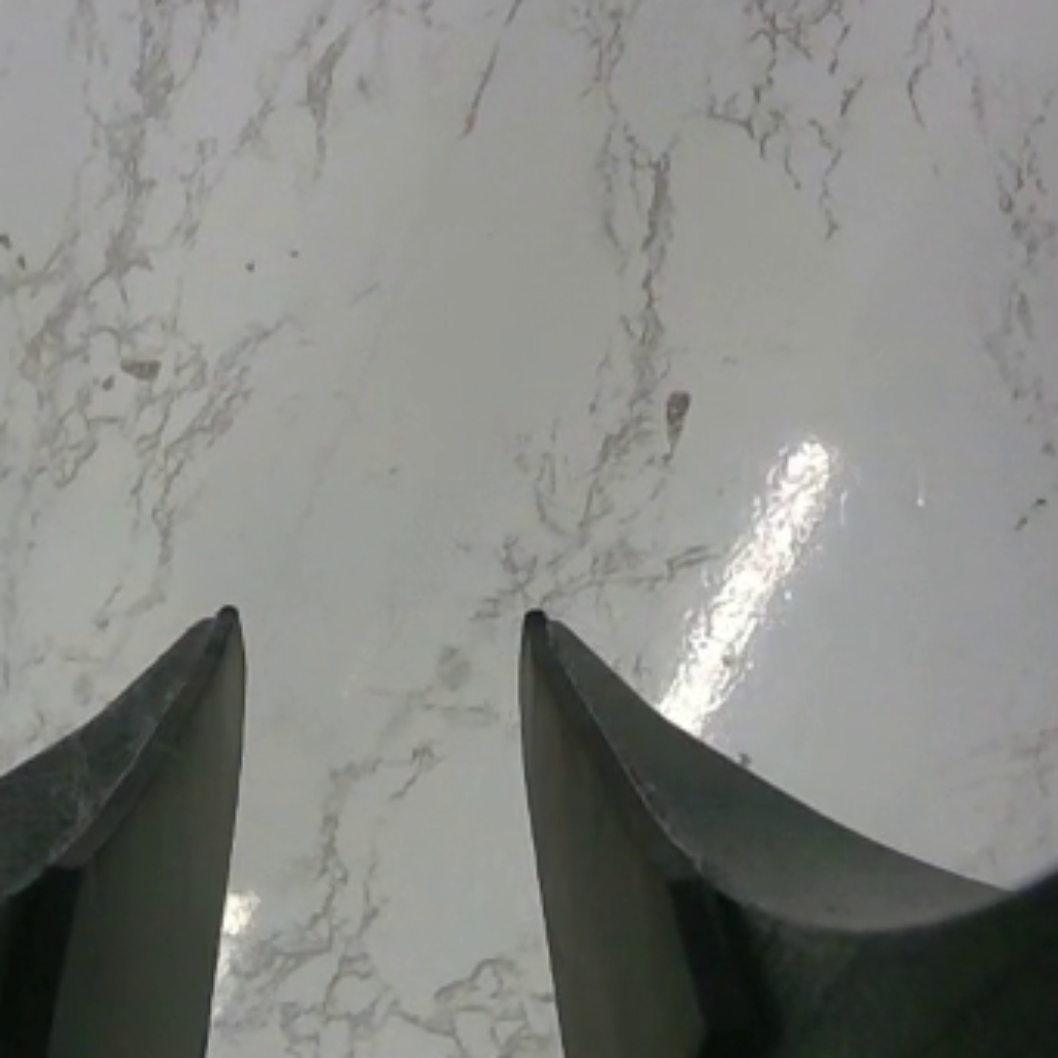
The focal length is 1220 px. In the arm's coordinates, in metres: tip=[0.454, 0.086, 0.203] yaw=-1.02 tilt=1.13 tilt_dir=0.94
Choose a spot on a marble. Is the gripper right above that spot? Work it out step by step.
Marble: at (749, 203)
Where the gripper would land: (870, 640)
Gap right in the image ~ -0.024 m
Gap up in the image ~ 0.116 m
Image right, in the arm's axes = (cos(yaw), sin(yaw)) = (cos(-1.02), sin(-1.02)) = (0.523, -0.852)
Image up, in the arm's axes = (-sin(yaw), cos(yaw)) = (0.852, 0.523)
Move = gap right * image right + gap up * image up = -0.024 * (0.523, -0.852) + 0.116 * (0.852, 0.523) = (0.086, 0.081) m
New position = tip + move = (0.454, 0.086) + (0.086, 0.081) = (0.540, 0.167) m
Distance to move = sqrt(0.086**2 + 0.081**2) = 0.118 m
Lined up (within 0.02 m)? 0.118 >= 0.02, so no
